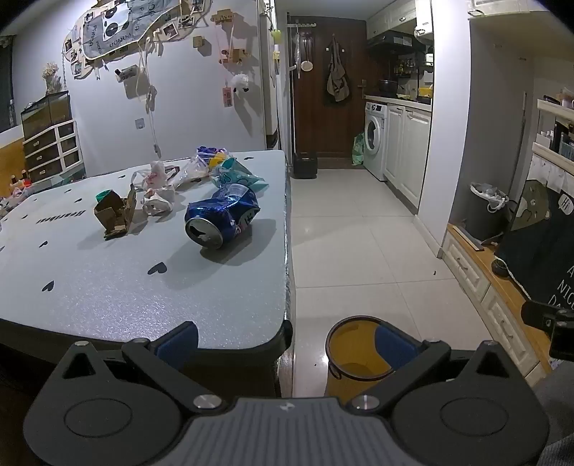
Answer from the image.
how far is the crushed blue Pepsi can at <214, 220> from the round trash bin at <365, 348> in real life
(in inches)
Straight line: 32.0 in.
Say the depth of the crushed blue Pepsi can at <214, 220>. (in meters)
Approximately 0.303 m.
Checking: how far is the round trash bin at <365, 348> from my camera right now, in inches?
Roughly 36.3 in from the viewpoint.
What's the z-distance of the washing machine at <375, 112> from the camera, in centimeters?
238.5 cm from the camera.
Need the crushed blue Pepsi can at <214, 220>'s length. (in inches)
Roughly 4.1 in at its longest.
